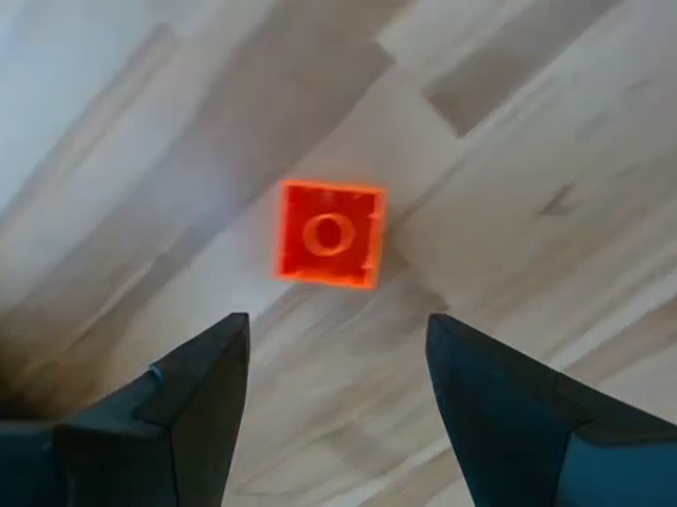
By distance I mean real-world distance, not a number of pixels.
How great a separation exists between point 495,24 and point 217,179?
10.6cm

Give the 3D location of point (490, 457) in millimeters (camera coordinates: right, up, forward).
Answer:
(26, -35, 81)

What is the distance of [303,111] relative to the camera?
6.21 inches

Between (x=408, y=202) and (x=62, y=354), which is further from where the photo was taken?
(x=62, y=354)

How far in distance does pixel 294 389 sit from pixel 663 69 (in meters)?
0.17

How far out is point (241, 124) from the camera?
0.525ft

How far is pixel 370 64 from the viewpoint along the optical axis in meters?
0.15

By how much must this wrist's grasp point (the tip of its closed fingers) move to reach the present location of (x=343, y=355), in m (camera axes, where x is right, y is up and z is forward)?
(0.000, -0.019, 0.066)

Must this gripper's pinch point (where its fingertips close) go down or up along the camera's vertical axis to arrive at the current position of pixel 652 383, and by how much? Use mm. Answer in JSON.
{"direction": "down", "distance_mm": 26}

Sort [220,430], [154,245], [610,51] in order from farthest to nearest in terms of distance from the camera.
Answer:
1. [154,245]
2. [610,51]
3. [220,430]

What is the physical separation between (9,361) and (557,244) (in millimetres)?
226

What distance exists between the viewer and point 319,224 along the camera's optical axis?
0.15 meters

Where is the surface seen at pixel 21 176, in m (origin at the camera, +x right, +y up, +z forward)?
(-0.124, 0.030, 0.169)

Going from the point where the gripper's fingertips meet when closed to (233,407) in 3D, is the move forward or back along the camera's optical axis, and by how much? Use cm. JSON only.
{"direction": "back", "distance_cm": 2.3}

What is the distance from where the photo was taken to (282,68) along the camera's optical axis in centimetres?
15.5

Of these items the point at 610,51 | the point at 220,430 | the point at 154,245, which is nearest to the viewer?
the point at 220,430

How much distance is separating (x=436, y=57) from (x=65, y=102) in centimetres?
13.4

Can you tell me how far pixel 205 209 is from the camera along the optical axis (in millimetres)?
167

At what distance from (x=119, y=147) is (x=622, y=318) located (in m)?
0.19

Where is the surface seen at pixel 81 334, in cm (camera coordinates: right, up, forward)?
(-10.8, -3.4, 18.2)

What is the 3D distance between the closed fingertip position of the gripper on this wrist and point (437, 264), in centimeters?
6.7

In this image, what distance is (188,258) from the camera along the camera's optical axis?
0.563ft

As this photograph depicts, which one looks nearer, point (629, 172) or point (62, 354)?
point (629, 172)

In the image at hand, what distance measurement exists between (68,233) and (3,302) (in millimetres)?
46

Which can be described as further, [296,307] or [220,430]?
[296,307]

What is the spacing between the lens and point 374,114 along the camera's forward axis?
157 millimetres

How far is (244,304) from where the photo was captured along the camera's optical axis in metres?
0.17
